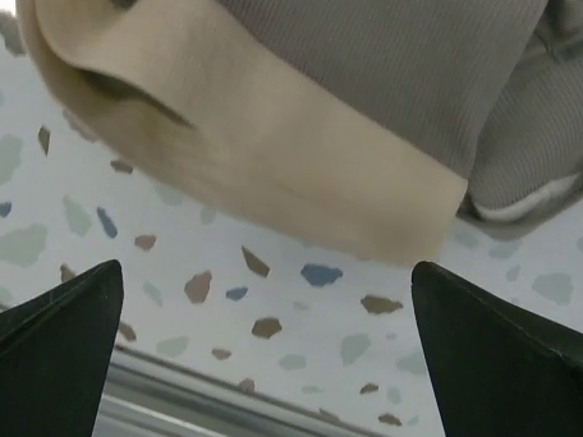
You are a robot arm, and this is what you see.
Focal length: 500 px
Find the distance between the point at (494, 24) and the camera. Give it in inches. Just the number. 5.9
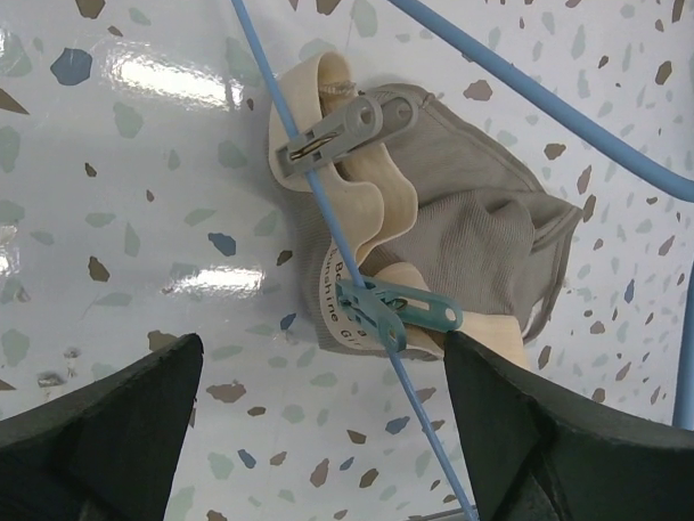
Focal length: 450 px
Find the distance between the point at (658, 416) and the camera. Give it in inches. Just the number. 18.0
